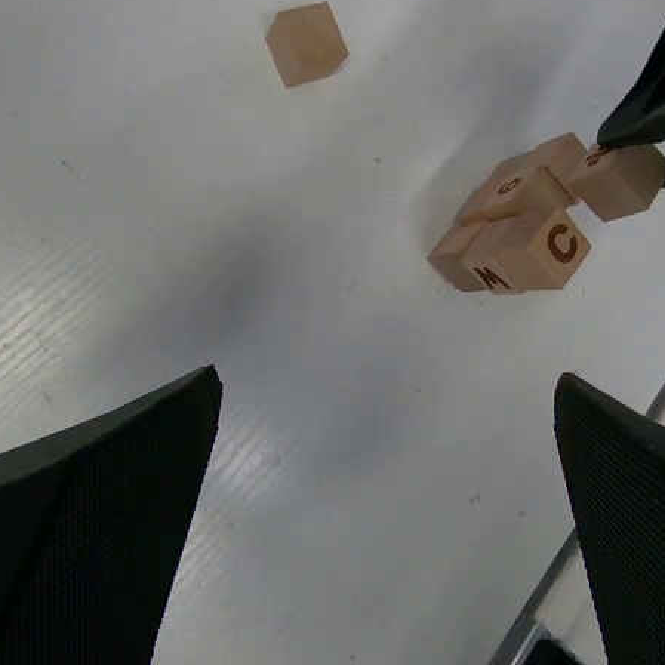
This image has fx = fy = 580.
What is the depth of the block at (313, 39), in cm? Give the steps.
Physical size: about 3.8 cm
Edges: (273, 56), (338, 30)
Size in pixels = sqrt((338 - 273)^2 + (56 - 30)^2) = 70 px
Distance from the camera = focal length * physical size / size in pixels = 580 * 3.8 / 70 = 31.5 cm
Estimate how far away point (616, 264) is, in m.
0.434
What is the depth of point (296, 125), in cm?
32.7
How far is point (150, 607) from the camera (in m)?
0.112
